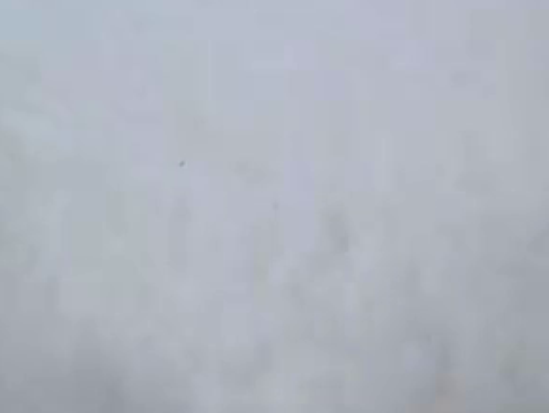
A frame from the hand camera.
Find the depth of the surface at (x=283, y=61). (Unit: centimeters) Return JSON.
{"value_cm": 24.0}
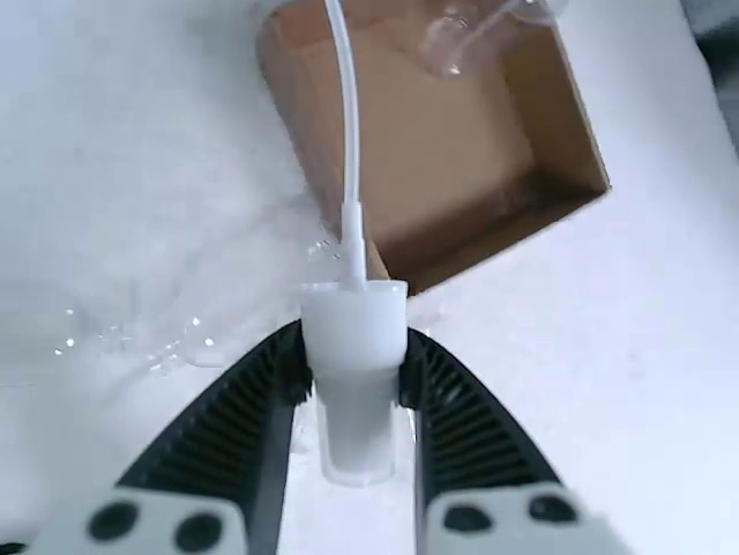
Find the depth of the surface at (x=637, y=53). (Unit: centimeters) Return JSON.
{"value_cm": 40.4}
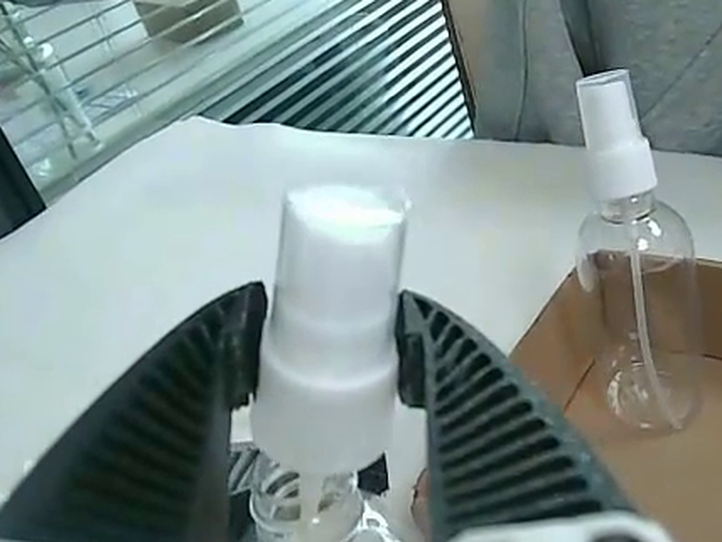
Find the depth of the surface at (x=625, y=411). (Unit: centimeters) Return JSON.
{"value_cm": 34.1}
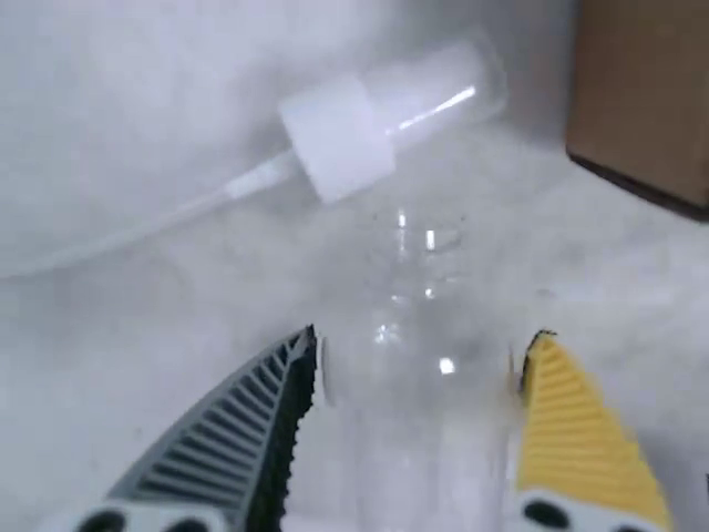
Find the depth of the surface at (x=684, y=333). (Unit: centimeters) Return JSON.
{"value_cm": 13.1}
